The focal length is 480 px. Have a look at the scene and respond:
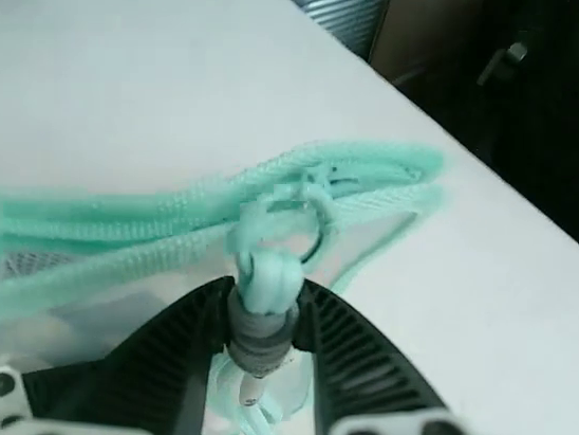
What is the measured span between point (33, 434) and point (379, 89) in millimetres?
469

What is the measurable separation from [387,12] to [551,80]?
1.155ft

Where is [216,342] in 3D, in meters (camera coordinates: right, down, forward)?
(-0.018, 0.030, 0.113)

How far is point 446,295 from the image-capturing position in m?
0.369

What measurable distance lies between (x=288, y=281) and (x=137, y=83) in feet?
1.165

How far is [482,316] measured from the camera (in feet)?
1.198

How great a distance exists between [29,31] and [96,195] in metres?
0.194

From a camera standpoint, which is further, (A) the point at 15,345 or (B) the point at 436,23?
(B) the point at 436,23

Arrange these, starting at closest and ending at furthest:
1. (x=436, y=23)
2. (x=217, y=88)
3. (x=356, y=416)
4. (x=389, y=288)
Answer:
(x=356, y=416), (x=389, y=288), (x=217, y=88), (x=436, y=23)

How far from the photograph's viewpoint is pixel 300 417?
28.1cm

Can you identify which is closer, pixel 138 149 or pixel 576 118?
pixel 138 149

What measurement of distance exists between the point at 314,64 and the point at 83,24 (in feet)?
0.734

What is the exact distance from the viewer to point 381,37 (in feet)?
2.990

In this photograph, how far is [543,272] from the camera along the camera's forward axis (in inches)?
15.88

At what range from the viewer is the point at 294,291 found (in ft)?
0.393

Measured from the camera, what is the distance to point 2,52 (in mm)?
404

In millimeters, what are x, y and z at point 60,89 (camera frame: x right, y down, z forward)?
(-189, -106, 394)

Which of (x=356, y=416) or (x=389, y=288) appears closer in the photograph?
(x=356, y=416)

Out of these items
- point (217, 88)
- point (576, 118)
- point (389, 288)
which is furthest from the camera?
point (576, 118)

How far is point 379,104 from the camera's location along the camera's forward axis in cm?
47.8

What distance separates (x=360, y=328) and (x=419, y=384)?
0.022 meters

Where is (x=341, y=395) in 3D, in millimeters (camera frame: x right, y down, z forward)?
(10, 33, 88)

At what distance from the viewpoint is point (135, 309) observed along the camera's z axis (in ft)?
0.991
